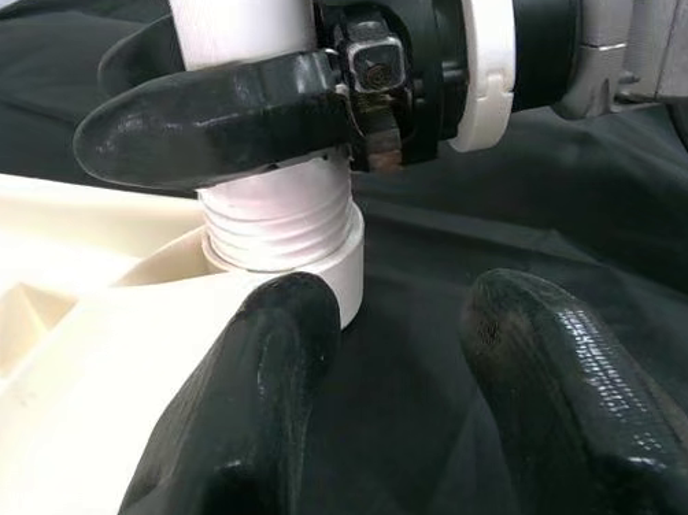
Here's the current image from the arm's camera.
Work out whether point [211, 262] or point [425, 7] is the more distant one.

point [211, 262]

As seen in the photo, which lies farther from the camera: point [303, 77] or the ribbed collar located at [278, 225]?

the ribbed collar located at [278, 225]

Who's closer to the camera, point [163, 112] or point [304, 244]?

point [163, 112]

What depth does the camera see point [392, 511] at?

around 190mm

